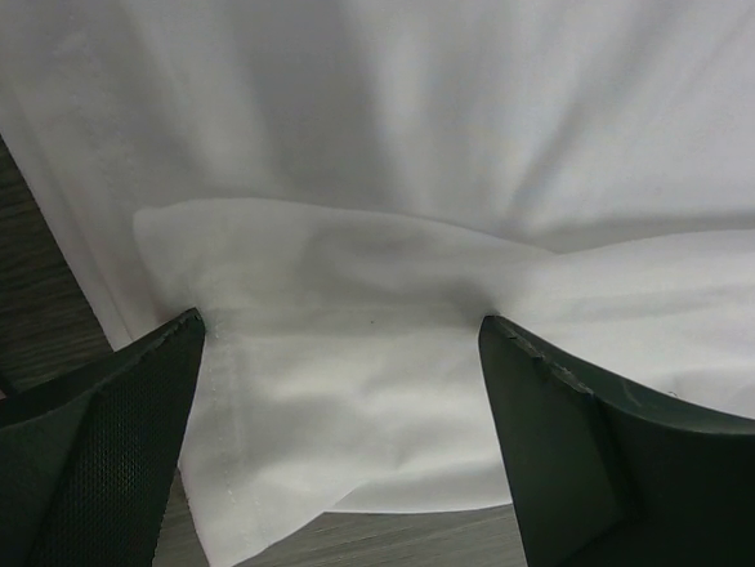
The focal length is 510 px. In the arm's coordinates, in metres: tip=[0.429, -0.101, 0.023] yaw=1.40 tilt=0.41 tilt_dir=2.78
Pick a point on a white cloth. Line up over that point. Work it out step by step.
White cloth: at (353, 152)
Where the gripper would land: (344, 318)
Offset right in the picture ≈ 0.002 m
Offset up in the picture ≈ 0.051 m
Picture right, in the arm's axes = (cos(yaw), sin(yaw)) = (cos(1.40), sin(1.40)) = (0.170, 0.985)
Picture up, in the arm's axes = (-sin(yaw), cos(yaw)) = (-0.985, 0.170)
Move = offset right × picture right + offset up × picture up = 0.002 × (0.170, 0.985) + 0.051 × (-0.985, 0.170) = (-0.050, 0.011) m
Target = tip + move = (0.429, -0.101) + (-0.050, 0.011) = (0.379, -0.090) m
Distance to move = √((-0.050)² + 0.011²) = 0.051 m
Lined up before the move (within 0.02 m)? 0.051 ≥ 0.02, so no
